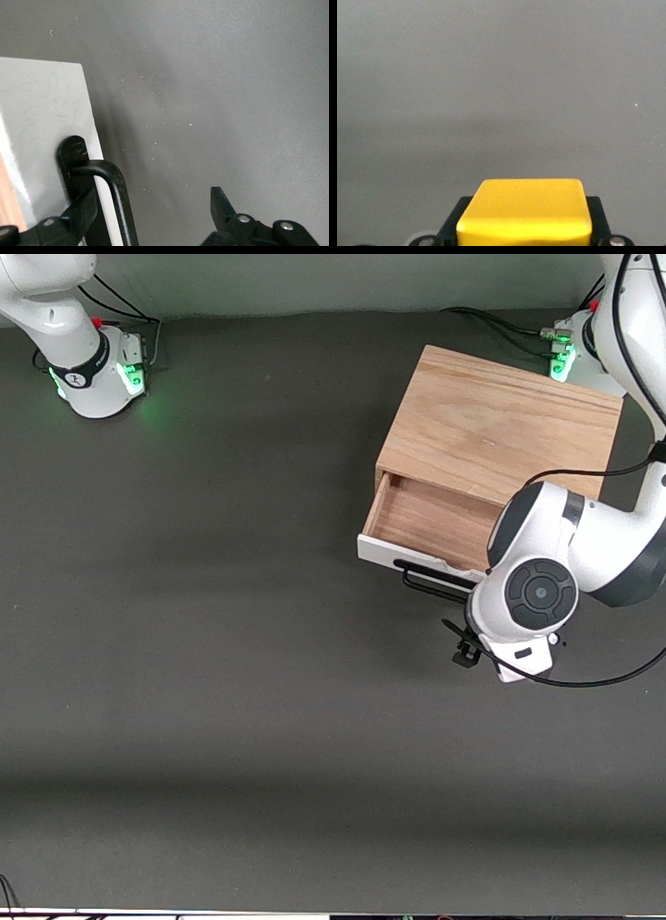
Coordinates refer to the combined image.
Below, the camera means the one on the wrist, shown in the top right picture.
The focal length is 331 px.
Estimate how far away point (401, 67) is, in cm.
54.3
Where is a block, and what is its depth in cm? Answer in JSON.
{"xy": [524, 240], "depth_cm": 11.4}
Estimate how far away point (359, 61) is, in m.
0.544
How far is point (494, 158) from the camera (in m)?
0.575
